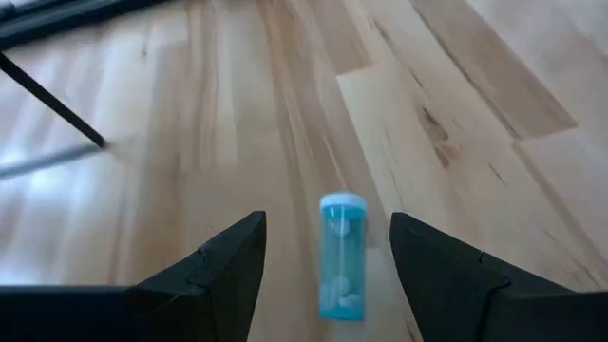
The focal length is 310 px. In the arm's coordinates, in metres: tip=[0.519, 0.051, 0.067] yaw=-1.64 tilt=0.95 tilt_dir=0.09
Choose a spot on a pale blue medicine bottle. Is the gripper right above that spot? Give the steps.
Pale blue medicine bottle: pixel (343, 204)
Where the gripper would land: (351, 273)
Offset right in the image ≈ -0.001 m
Offset up in the image ≈ 0.034 m
Image right, in the arm's axes = (cos(yaw), sin(yaw)) = (cos(-1.64), sin(-1.64)) = (-0.069, -0.998)
Image up, in the arm's axes = (-sin(yaw), cos(yaw)) = (0.998, -0.069)
Move = offset right · image right + offset up · image up = -0.001 · (-0.069, -0.998) + 0.034 · (0.998, -0.069) = (0.034, -0.001) m
New position = tip + move = (0.519, 0.051) + (0.034, -0.001) = (0.553, 0.050) m
Distance to move = √(0.034² + (-0.001)²) = 0.034 m
Lined up (within 0.02 m)? 0.034 ≥ 0.02, so no
